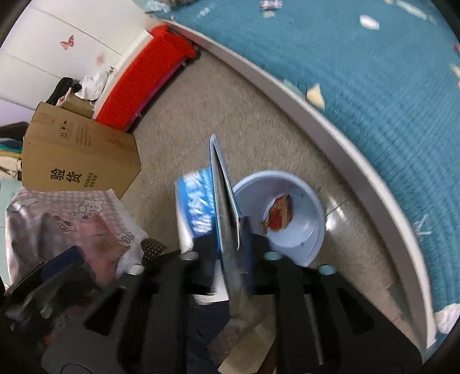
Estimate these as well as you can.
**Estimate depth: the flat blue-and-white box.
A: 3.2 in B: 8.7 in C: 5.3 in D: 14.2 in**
C

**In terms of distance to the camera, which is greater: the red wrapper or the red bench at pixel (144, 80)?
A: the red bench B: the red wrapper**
A

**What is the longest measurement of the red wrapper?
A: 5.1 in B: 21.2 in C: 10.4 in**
A

